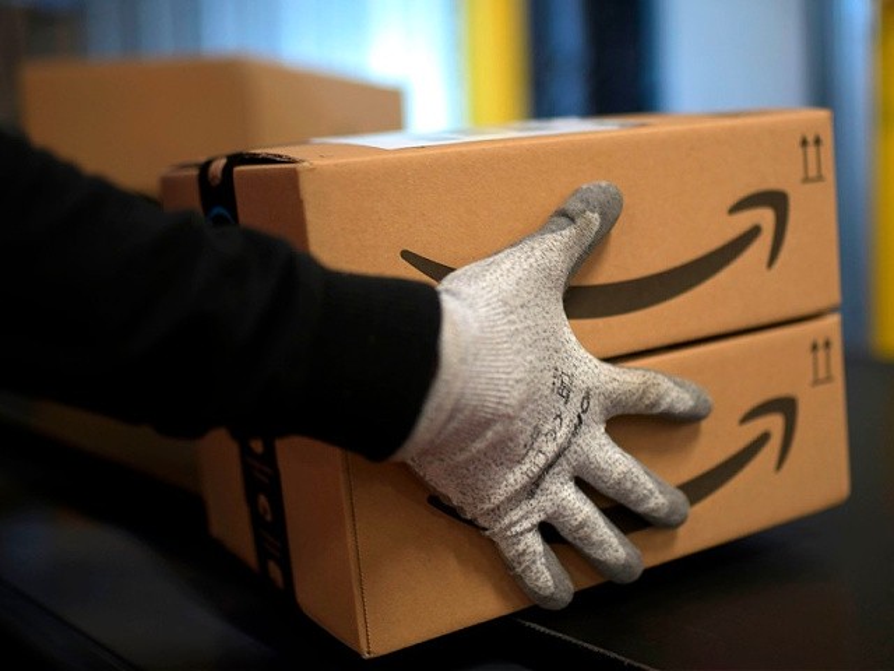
The picture puts the white knit glove @ (542, 410) at a depth of 85.9 centimetres.
